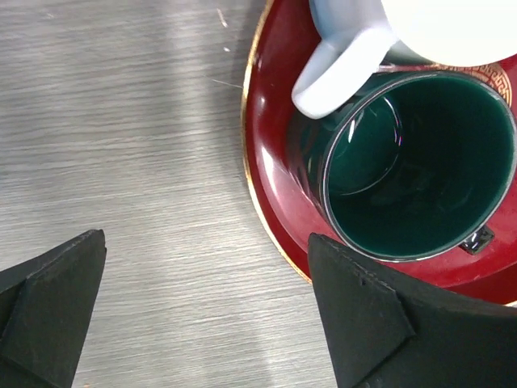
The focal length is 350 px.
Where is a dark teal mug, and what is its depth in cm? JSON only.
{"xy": [403, 166], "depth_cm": 22.3}
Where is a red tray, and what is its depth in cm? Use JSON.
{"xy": [502, 275], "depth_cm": 27.3}
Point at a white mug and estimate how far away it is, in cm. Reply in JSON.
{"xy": [455, 32], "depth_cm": 13.3}
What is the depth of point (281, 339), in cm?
29.1
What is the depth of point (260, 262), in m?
0.265
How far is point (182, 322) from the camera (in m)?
0.279
